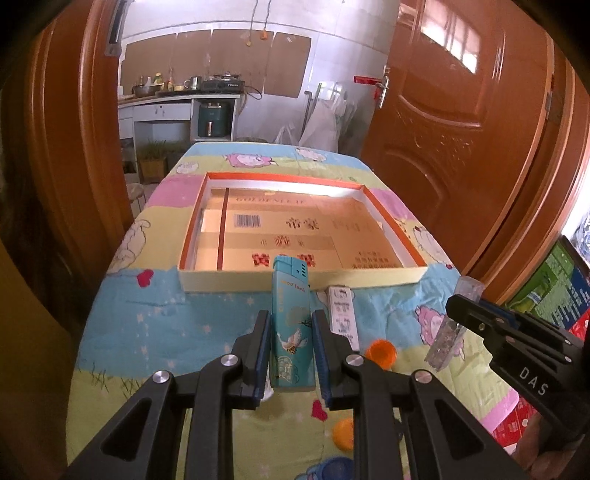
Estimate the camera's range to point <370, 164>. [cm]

~103.7 cm

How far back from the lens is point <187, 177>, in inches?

~15.5 in

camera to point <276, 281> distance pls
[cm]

~13.0 cm

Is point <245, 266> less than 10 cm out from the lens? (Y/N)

N

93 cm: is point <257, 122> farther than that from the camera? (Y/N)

Y

